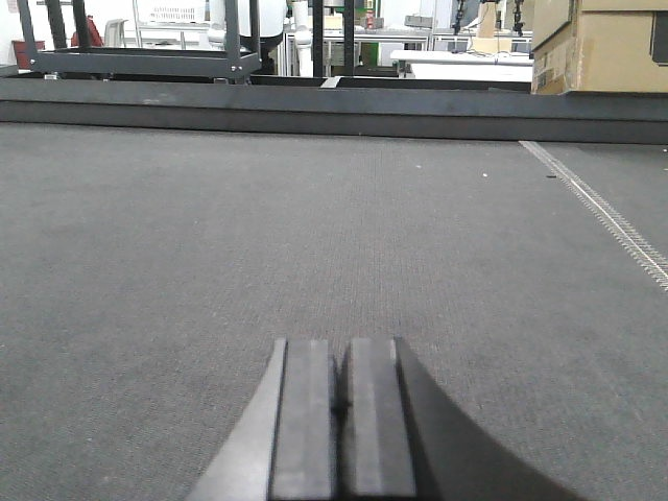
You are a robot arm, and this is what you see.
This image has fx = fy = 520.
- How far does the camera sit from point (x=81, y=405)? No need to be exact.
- 30 centimeters
